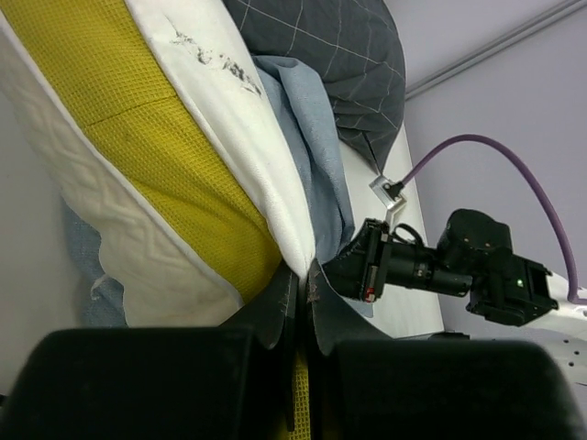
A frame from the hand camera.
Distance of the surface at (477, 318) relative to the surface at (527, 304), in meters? 0.561 meters.
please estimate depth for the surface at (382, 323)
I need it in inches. 28.7 inches.
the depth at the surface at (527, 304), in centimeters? 41.4 centimeters.
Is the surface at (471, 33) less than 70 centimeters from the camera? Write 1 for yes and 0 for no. 0
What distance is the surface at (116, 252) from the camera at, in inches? 5.5 inches.
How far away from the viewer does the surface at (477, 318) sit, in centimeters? 91.7 centimeters.
